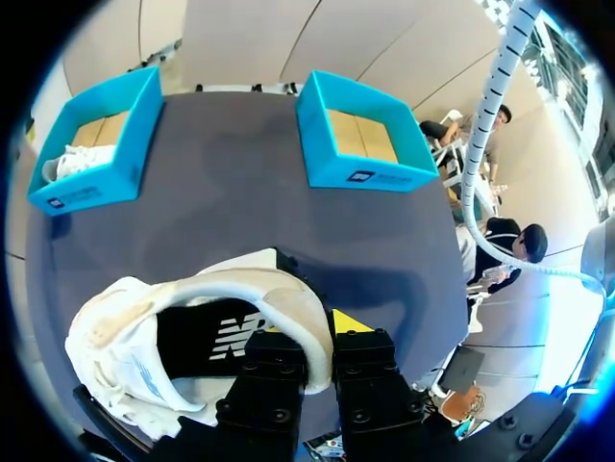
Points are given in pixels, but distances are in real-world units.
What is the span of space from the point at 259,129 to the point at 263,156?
8.8 cm

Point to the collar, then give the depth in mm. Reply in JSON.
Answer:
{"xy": [289, 290], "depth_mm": 97}

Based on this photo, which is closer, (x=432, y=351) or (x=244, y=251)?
(x=244, y=251)

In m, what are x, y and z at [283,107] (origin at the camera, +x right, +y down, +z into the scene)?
(-0.108, -0.381, 0.502)

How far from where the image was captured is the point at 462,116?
1502 millimetres

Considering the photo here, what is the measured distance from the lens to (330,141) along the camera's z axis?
0.365m

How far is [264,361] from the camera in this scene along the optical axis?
74mm

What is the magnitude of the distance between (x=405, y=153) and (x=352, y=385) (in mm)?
711

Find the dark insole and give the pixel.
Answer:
(216, 337)

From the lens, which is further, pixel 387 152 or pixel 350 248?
pixel 387 152

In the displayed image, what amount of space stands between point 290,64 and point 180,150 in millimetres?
1426

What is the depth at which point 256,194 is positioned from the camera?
41.6cm

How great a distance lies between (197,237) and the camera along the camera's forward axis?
0.345 metres

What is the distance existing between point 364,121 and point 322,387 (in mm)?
744

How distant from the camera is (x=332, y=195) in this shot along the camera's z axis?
0.499 m

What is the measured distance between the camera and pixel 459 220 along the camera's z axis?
1.692 m

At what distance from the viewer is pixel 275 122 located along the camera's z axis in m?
0.477

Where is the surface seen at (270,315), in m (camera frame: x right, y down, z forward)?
(-0.023, 0.036, 0.086)

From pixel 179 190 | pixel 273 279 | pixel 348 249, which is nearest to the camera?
pixel 273 279
